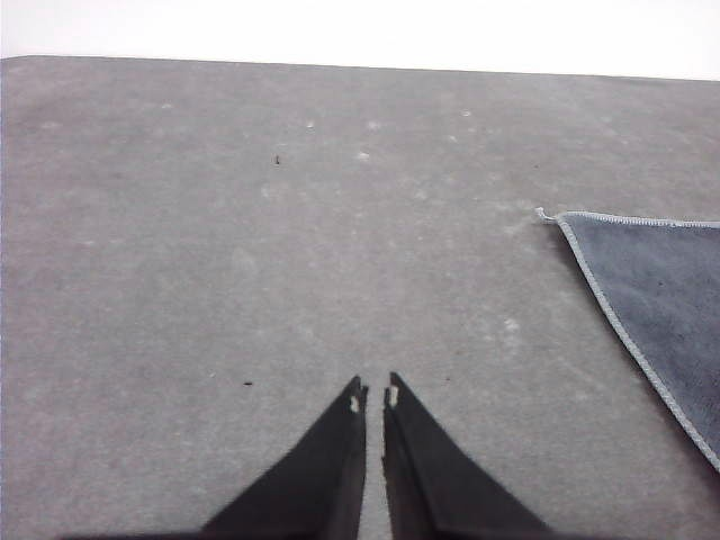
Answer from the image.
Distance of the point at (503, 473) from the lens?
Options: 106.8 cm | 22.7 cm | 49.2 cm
22.7 cm
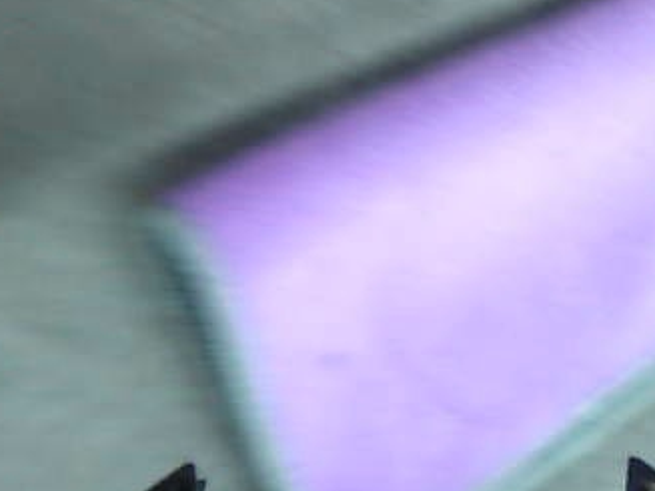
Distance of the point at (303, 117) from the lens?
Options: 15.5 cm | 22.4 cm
22.4 cm
